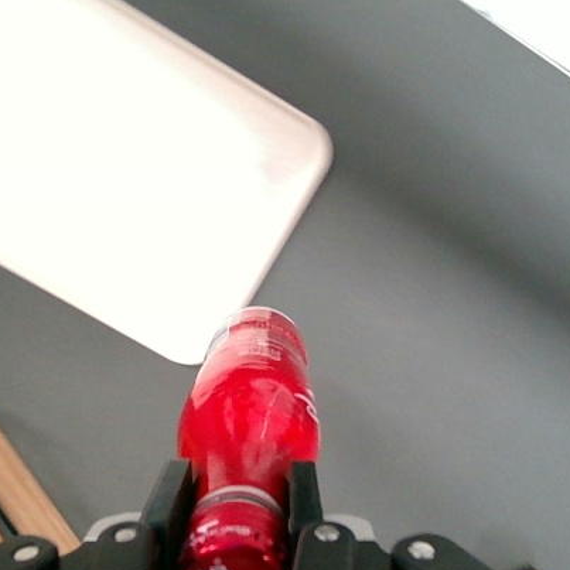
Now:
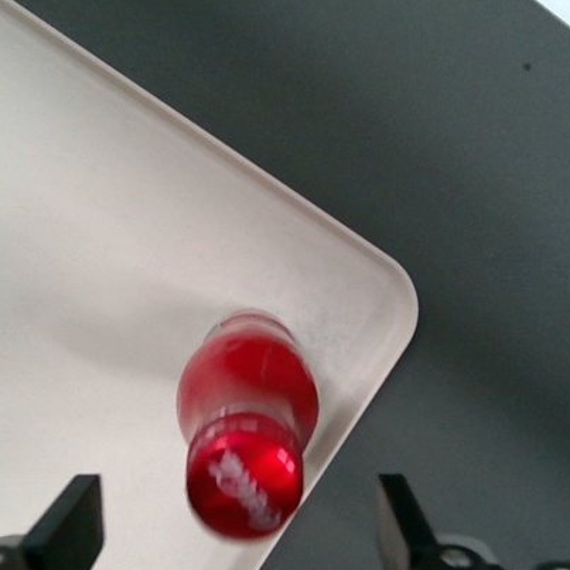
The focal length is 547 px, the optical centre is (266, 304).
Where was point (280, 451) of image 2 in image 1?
moved
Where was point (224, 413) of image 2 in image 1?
moved
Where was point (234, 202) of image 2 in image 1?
[218, 94]
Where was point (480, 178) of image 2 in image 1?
[367, 72]
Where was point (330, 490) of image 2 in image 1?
[284, 265]
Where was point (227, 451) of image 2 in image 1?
moved
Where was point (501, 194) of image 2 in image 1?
[381, 81]
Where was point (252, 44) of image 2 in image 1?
out of view
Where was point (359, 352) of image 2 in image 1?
[297, 181]
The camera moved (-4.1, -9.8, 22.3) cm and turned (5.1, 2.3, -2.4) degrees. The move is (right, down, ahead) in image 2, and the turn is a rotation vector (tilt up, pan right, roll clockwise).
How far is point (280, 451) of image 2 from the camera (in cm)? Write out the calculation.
Match in image 1: it moved, so can't triangulate
Depth ≈ 14.8 cm
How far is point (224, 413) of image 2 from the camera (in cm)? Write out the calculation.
Match in image 1: it moved, so can't triangulate
Depth ≈ 16.0 cm
